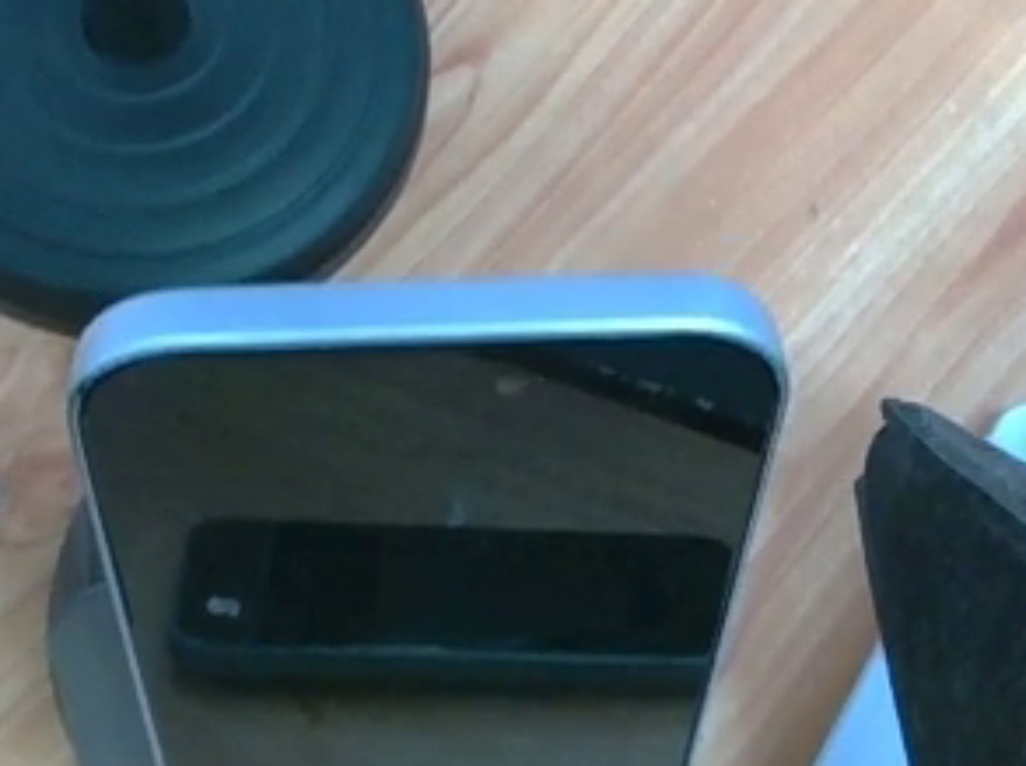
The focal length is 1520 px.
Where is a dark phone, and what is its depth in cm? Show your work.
Pixel: (323, 606)
Edge pixels: (177, 600), (720, 619)
Apparent span = sqrt((720 - 177)^2 + (619 - 600)^2) = 543 px
Real span: about 6.0 cm
Depth = focal length * real span / apparent span = 1520 * 6.0 / 543 = 16.8 cm
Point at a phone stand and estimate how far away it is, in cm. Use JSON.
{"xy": [138, 47], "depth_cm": 27.5}
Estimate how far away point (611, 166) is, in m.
0.307
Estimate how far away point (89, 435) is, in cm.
14.2
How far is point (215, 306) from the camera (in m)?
0.137
